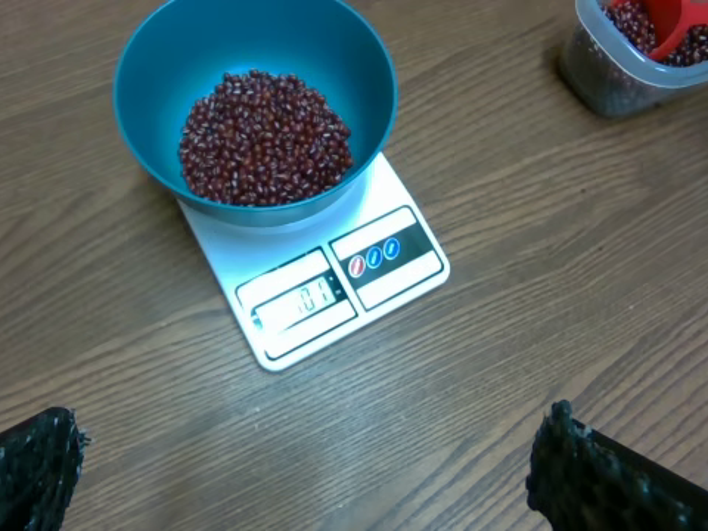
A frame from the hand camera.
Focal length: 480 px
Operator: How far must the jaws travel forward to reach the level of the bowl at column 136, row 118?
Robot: 227mm
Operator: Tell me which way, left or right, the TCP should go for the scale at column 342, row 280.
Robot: Right
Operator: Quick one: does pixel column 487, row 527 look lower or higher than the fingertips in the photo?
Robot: Lower
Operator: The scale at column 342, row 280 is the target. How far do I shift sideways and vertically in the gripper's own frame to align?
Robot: 20mm to the right, 83mm down
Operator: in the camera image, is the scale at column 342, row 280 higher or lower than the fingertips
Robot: Higher
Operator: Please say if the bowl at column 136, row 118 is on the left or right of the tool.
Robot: Left
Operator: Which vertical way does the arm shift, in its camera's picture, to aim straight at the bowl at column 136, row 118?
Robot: Up
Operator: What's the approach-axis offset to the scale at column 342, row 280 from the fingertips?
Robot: 225mm
